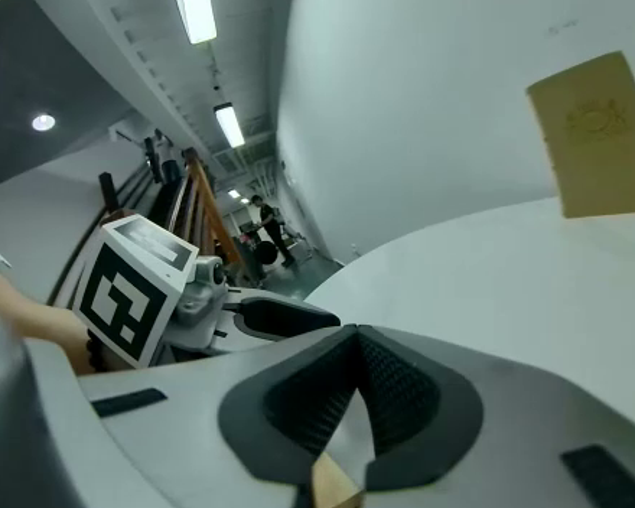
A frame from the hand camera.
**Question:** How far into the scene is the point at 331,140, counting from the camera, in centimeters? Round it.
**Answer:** 133 cm

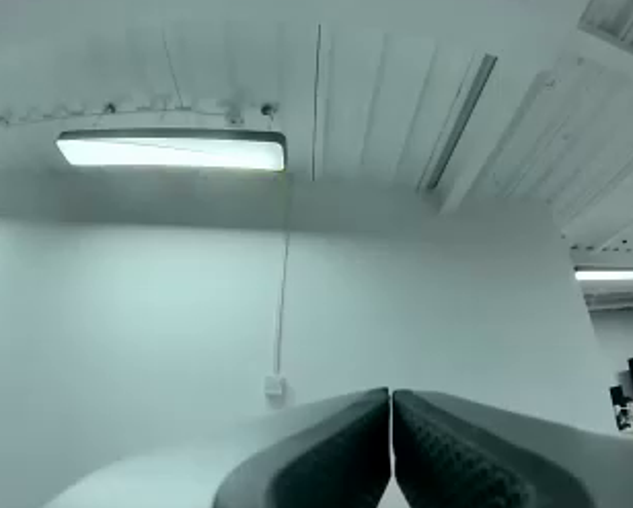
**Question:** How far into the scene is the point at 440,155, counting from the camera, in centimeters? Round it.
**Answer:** 174 cm

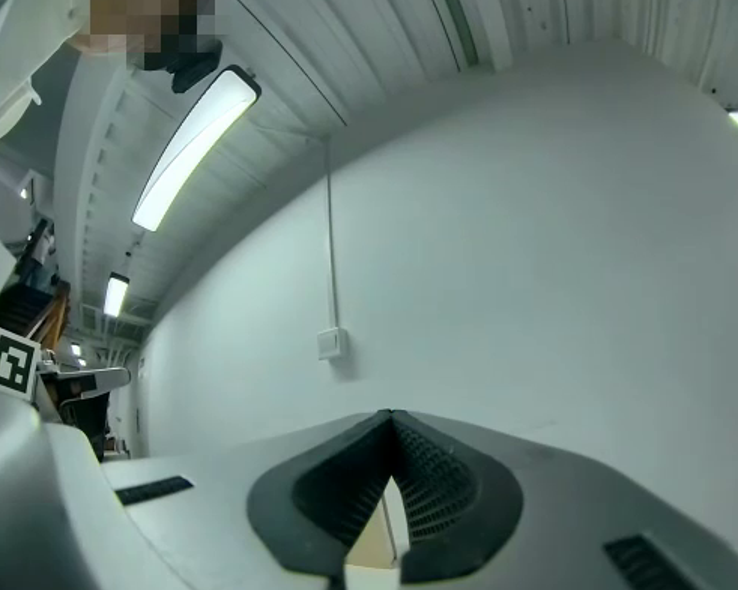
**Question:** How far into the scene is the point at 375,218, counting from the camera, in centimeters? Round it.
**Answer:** 82 cm

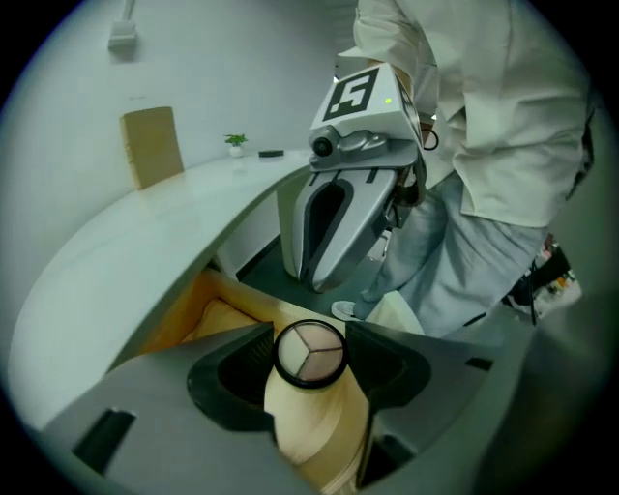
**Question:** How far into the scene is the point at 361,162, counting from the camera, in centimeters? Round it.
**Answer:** 10 cm

